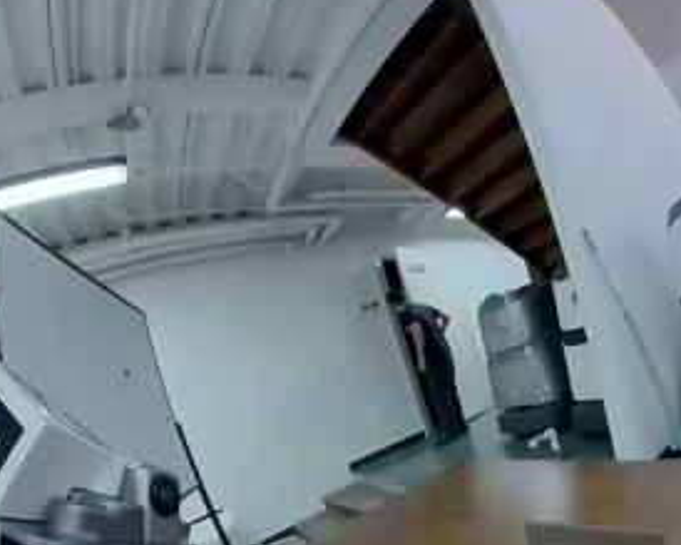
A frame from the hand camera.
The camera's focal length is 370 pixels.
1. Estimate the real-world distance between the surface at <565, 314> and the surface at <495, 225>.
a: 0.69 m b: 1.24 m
b
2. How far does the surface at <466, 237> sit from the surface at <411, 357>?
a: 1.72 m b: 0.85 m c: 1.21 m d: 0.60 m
a
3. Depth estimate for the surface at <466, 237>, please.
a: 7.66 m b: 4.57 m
b
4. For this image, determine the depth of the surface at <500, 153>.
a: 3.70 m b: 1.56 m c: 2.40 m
c
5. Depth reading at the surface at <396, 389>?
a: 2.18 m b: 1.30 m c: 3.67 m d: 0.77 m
c
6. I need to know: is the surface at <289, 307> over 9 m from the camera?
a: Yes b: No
b
